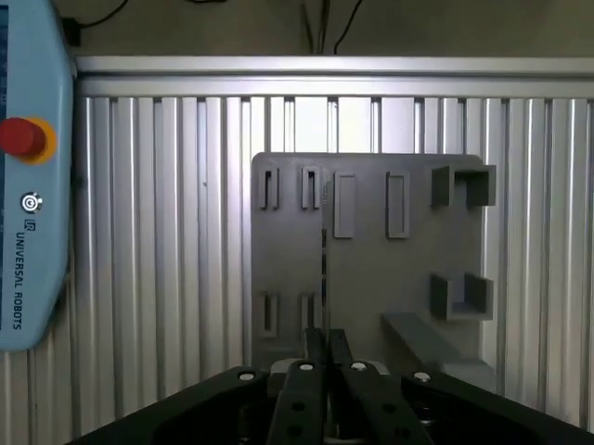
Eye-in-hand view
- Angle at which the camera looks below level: 89°
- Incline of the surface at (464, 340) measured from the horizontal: 4°
